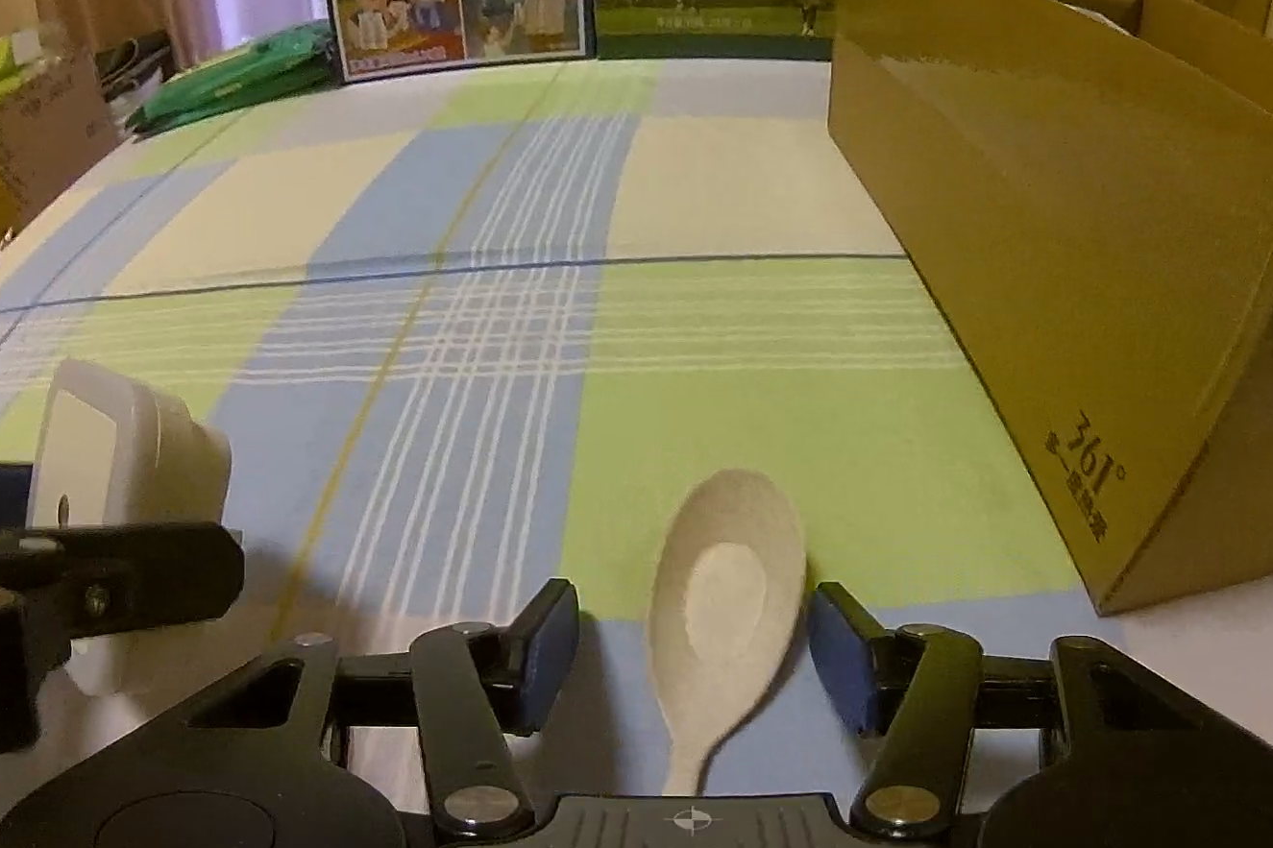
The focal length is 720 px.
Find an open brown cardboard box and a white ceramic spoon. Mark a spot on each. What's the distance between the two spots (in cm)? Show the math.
Open brown cardboard box: pixel (1078, 240), depth ≈ 16.3 cm
White ceramic spoon: pixel (731, 597), depth ≈ 15.0 cm
Gap across the image ≈ 12.5 cm
Depth gap = 16.3 − 15.0 = 1.3 cm
Total distance = √(gap across the image² + depth gap²) = √(12.5² + 1.3²) = 12.6 cm
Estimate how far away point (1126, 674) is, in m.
0.075
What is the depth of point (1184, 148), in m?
0.115
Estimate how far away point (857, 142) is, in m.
0.349
